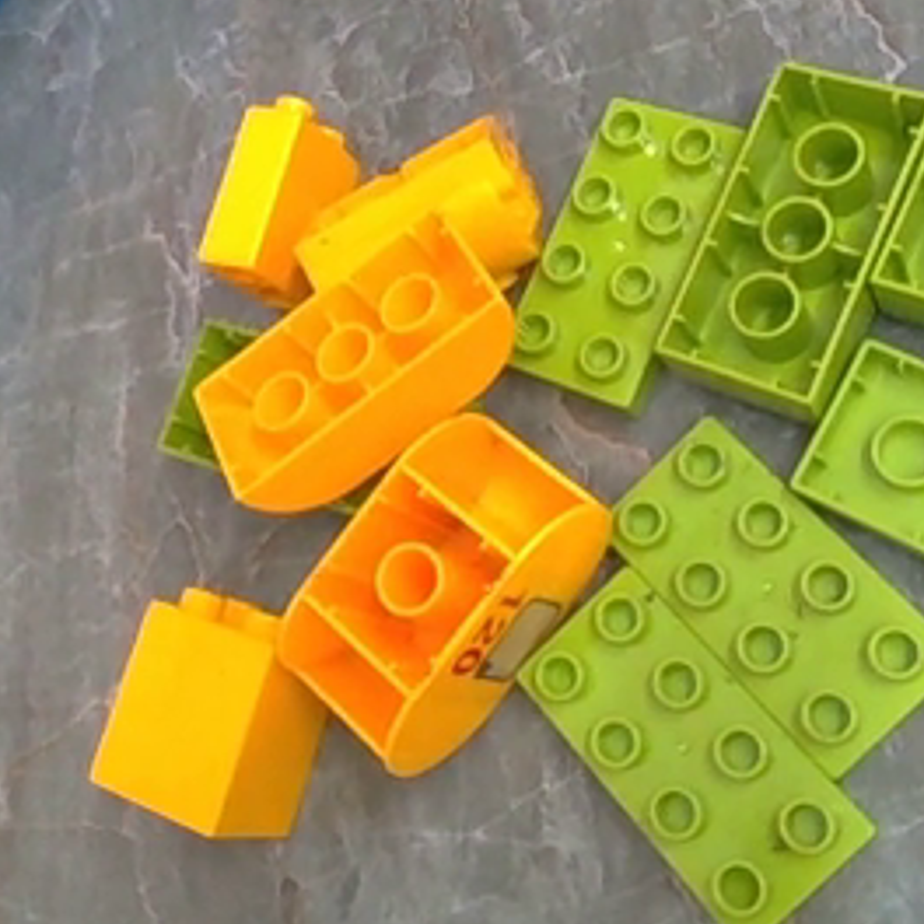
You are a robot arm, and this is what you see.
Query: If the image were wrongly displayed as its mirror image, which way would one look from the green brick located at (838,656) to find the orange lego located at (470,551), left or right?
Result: right
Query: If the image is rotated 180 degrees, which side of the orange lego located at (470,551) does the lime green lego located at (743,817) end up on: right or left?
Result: left
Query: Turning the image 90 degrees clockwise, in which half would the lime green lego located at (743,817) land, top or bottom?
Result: bottom
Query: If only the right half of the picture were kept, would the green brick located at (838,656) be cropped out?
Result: no
